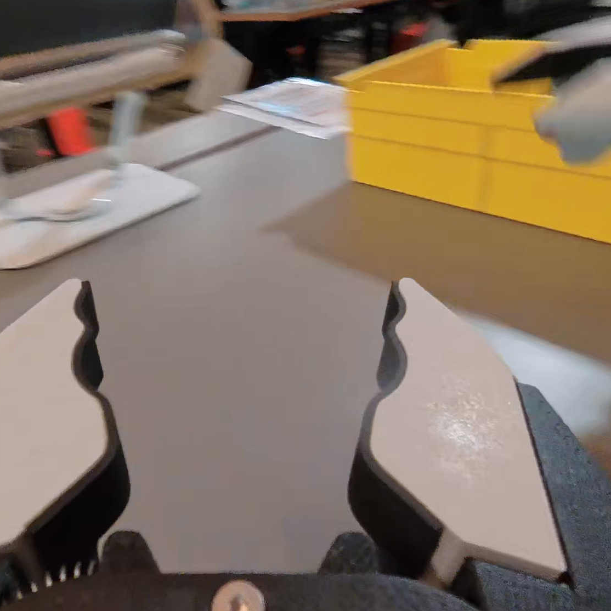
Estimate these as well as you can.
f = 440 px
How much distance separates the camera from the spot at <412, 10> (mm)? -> 2803 mm
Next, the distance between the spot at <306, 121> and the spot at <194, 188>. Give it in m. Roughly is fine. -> 0.27 m
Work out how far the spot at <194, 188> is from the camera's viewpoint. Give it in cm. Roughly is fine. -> 49 cm
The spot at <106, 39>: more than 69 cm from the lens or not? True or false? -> false
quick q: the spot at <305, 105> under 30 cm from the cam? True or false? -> false
